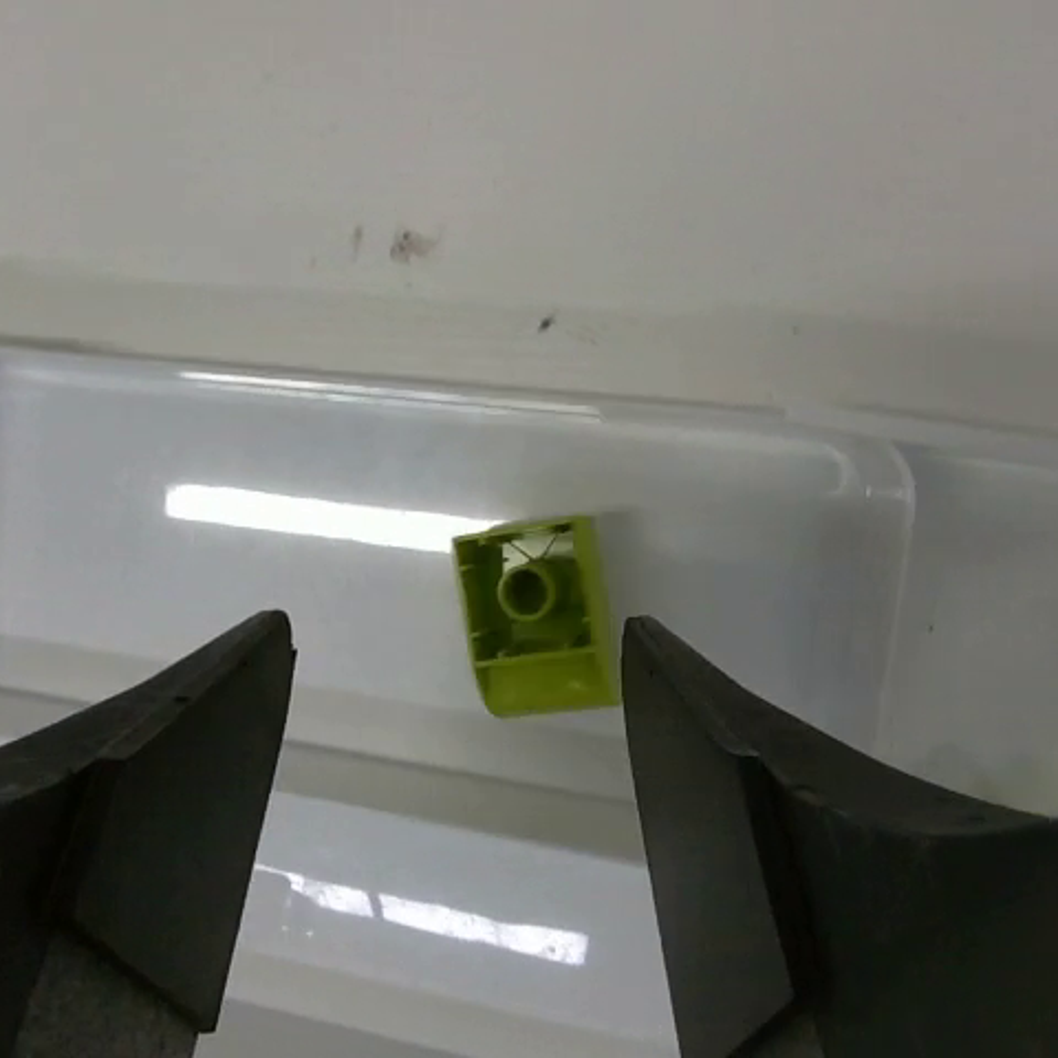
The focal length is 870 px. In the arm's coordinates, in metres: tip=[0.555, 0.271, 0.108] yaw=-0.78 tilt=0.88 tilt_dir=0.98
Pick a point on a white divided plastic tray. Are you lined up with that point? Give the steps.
White divided plastic tray: pixel (5, 530)
Spot straight below the gripper: (517, 600)
Gap right in the picture ≈ -0.162 m
Gap up in the picture ≈ 0.014 m
Picture right, in the arm's axes = (cos(yaw), sin(yaw)) = (cos(-0.78), sin(-0.78)) = (0.711, -0.703)
Picture up, in the arm's axes = (-sin(yaw), cos(yaw)) = (0.703, 0.711)
Move = gap right · picture right + gap up · picture up = -0.162 · (0.711, -0.703) + 0.014 · (0.703, 0.711) = (-0.105, 0.124) m
Goal = tip + move = (0.555, 0.271) + (-0.105, 0.124) = (0.450, 0.395) m
Distance to move = √((-0.105)² + 0.124²) = 0.162 m
Lined up (within 0.02 m)? 0.162 ≥ 0.02, so no
